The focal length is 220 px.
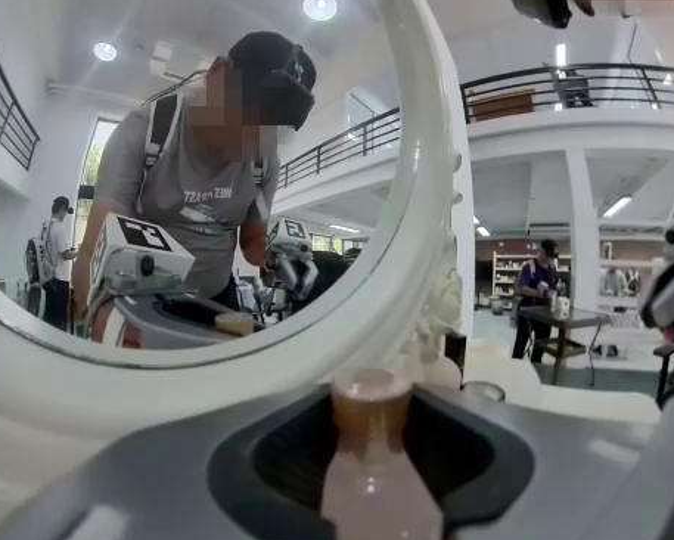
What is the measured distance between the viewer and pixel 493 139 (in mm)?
2023

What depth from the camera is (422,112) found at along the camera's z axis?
0.263 m

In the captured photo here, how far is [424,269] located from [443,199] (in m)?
0.103

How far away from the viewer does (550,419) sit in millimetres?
42

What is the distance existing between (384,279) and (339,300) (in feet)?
0.150

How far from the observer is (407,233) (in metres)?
0.229

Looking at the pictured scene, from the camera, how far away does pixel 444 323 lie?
10.01 inches

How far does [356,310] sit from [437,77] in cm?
35.5

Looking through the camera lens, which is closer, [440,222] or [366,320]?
[366,320]

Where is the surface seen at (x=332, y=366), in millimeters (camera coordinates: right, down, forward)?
(-4, 63, 138)

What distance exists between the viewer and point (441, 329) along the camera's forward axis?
0.249 metres

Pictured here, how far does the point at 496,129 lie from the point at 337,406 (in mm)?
3098

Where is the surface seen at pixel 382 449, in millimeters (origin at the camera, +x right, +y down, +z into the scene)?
(18, 77, 78)

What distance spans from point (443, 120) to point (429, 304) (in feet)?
0.842

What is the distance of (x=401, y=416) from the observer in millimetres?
77

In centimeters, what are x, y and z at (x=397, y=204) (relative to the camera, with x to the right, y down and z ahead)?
(7.1, -7.9, 25.3)

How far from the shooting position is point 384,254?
22.0 centimetres

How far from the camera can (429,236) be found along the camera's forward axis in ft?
0.768

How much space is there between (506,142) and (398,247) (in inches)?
114.38
